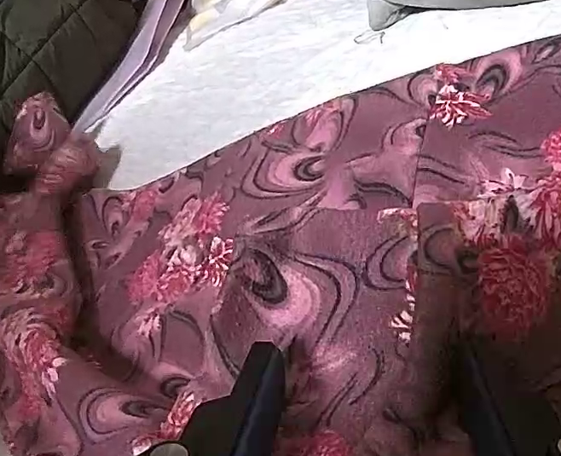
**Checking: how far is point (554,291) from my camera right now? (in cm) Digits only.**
9.9

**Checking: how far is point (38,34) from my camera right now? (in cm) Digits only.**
46.5

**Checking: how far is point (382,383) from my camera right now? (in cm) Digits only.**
11.4

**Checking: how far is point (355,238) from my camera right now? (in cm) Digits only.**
14.8

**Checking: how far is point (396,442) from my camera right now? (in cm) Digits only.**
9.9

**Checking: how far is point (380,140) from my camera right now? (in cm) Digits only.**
17.2

